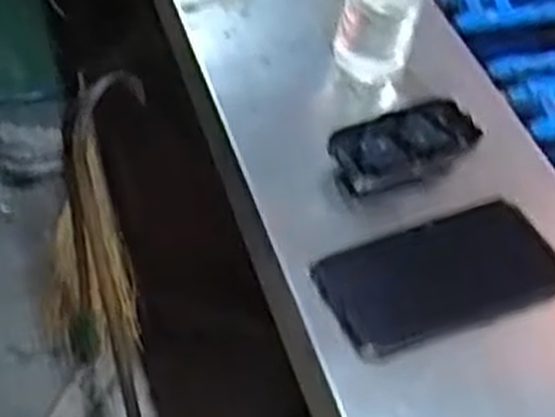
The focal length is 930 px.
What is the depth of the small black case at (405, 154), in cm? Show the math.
Edge pixels: (335, 176), (482, 130)
Actual span ≈ 11.5 cm
Span in the image = sqrt((482 - 335)^2 + (176 - 130)^2) = 154 px
Depth = focal length * actual span / span in the image = 930 * 11.5 / 154 = 69.4 cm
